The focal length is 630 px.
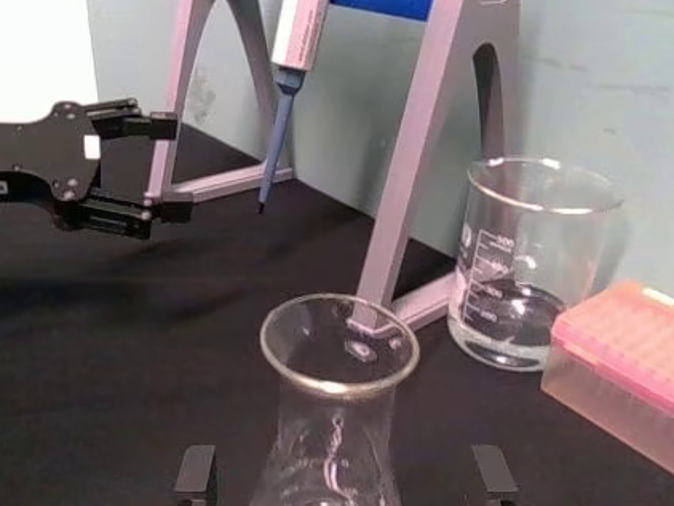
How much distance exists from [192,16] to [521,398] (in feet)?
1.333

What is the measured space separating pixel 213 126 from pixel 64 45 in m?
0.395

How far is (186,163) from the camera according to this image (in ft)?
2.342

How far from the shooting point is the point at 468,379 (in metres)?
0.402

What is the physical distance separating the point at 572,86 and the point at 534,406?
8.43 inches

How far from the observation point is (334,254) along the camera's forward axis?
0.538 meters

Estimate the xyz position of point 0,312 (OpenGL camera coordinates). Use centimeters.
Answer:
(-23.4, -4.1, -42.7)

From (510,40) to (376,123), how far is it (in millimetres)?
205

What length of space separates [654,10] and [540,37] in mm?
76

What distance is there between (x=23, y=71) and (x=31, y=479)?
86.8cm

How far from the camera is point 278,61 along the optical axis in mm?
424

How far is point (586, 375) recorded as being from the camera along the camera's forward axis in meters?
0.368

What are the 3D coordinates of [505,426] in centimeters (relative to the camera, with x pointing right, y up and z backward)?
(9.7, -10.1, -36.4)

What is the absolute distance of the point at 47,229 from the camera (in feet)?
1.772

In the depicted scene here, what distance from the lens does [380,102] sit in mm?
572

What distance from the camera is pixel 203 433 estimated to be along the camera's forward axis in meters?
0.339

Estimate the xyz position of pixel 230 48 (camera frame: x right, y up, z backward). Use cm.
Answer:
(-12.4, 23.8, -73.0)

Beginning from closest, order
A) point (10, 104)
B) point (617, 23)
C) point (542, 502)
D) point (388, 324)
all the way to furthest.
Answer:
point (388, 324) → point (542, 502) → point (617, 23) → point (10, 104)

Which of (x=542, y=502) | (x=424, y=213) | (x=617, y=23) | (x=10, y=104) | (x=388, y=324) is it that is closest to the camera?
(x=388, y=324)

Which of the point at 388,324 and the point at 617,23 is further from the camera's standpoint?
the point at 617,23

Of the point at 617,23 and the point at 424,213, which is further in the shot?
the point at 424,213

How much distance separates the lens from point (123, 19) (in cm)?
92.0

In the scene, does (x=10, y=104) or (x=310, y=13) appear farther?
(x=10, y=104)
